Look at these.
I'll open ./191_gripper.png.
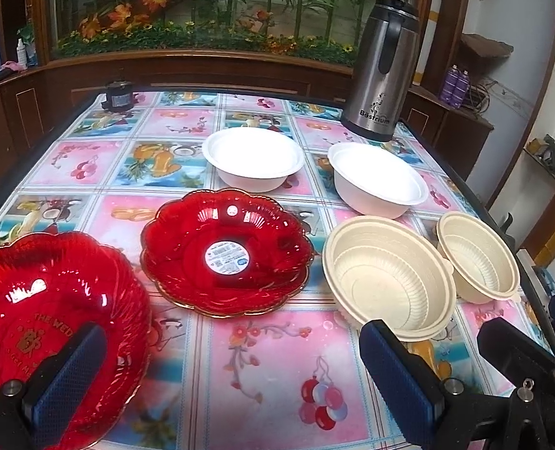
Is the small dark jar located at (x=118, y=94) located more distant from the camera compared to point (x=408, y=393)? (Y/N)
Y

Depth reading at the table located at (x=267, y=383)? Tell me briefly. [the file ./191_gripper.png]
Maybe 21.1cm.

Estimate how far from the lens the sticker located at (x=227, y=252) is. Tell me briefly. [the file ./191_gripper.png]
Maybe 30.1cm.

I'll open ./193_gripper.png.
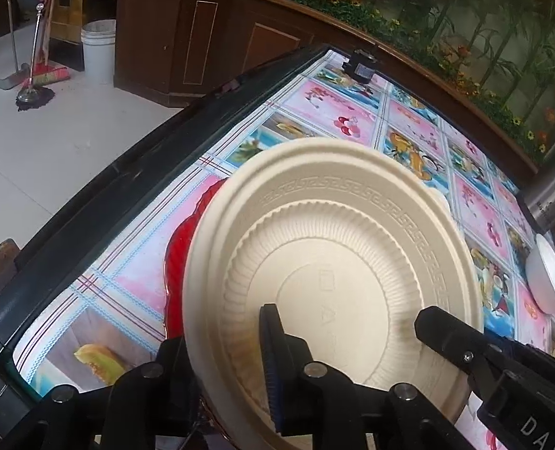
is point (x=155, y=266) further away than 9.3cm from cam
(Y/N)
Y

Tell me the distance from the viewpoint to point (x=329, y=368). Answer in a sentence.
The depth is 8.0cm.

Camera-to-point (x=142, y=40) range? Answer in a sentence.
I'd say 122.8cm.

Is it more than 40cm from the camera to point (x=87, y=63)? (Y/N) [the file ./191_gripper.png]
Y

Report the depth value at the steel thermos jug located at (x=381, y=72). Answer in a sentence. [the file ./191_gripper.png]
The camera is 49.9cm from the steel thermos jug located at (x=381, y=72).

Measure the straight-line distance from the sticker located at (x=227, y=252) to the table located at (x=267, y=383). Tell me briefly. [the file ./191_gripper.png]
Roughly 13.9cm.

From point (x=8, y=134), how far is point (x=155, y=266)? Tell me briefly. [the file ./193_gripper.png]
~162.1cm

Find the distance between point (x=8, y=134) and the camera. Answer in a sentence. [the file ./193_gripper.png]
It's about 102.9cm away.

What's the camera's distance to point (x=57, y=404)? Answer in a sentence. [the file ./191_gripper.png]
It's about 5.5cm away.

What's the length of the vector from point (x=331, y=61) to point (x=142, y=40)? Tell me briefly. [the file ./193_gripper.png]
Roughly 120.6cm in a straight line.

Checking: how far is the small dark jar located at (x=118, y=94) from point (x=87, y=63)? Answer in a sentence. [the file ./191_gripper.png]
It comes to 87.7cm.

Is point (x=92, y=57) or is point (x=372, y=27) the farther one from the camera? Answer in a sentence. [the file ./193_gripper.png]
Point (x=92, y=57) is deeper.

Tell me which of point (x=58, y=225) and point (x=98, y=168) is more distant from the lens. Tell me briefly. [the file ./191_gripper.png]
Point (x=98, y=168), by depth.

